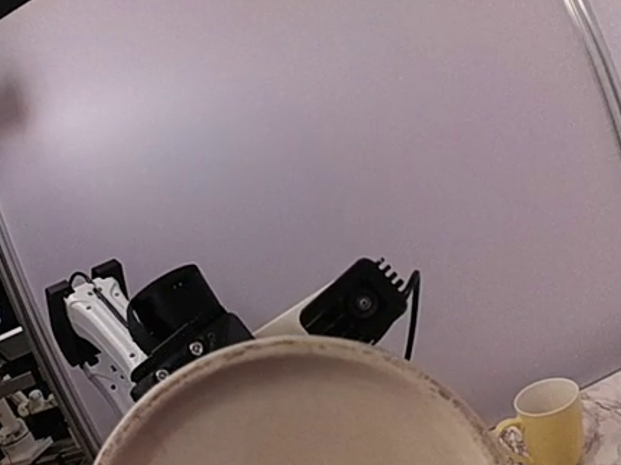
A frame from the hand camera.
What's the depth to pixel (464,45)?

It's roughly 69.4 centimetres from the lens.

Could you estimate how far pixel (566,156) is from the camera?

About 70.7 centimetres from the camera.

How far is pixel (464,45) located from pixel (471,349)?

Best guess: 46.6 centimetres.

